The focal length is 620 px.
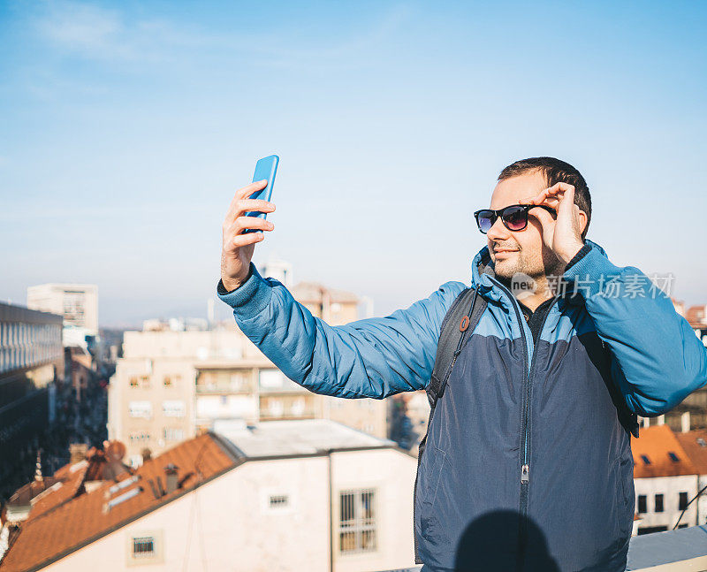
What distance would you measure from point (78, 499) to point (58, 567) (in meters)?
5.14

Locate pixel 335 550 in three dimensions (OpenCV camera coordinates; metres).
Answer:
(-0.33, 4.86, 11.39)

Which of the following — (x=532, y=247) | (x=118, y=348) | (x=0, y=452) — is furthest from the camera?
(x=118, y=348)

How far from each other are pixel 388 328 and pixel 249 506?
1008cm

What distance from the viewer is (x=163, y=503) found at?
10.1m

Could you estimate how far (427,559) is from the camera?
1.54m

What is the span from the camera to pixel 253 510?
10.9 m

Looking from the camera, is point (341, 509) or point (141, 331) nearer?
point (341, 509)

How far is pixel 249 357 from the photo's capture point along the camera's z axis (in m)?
32.1

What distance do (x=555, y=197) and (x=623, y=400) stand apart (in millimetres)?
528

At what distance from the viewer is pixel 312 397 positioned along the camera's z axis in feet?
102

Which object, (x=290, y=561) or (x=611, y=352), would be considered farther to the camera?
(x=290, y=561)

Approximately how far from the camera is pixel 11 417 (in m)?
31.3

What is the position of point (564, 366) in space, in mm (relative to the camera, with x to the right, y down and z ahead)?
(508, 194, 1492)

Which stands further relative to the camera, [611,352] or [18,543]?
[18,543]

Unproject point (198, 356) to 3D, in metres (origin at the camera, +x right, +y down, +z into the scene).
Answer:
(-8.07, 3.68, 32.22)

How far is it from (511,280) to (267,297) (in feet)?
2.24

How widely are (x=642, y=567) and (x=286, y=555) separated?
1019 cm

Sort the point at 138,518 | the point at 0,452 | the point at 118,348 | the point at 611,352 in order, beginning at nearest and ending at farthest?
the point at 611,352, the point at 138,518, the point at 0,452, the point at 118,348

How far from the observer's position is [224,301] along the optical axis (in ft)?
4.63

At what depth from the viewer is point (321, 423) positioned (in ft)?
50.6

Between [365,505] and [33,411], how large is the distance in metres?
31.3

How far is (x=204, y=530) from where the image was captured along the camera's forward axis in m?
10.4
